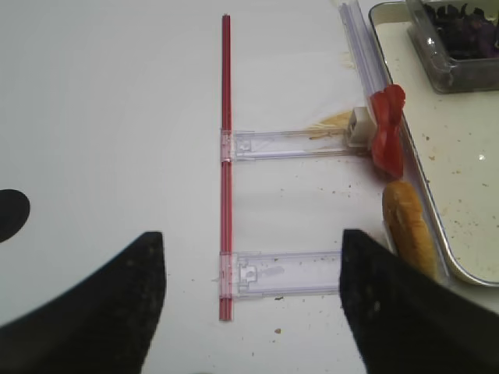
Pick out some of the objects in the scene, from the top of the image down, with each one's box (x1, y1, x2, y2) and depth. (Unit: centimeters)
1. clear plastic container: [406, 0, 499, 94]; 42.0 cm
2. clear plastic rail: [339, 0, 388, 97]; 46.3 cm
3. beige tray: [370, 2, 499, 287]; 40.0 cm
4. red rod: [219, 15, 232, 321]; 31.5 cm
5. red plastic object: [370, 84, 405, 179]; 36.0 cm
6. clear plastic rail: [221, 108, 376, 161]; 38.6 cm
7. brown bread roll: [382, 181, 437, 279]; 26.4 cm
8. black round object: [0, 189, 30, 242]; 37.4 cm

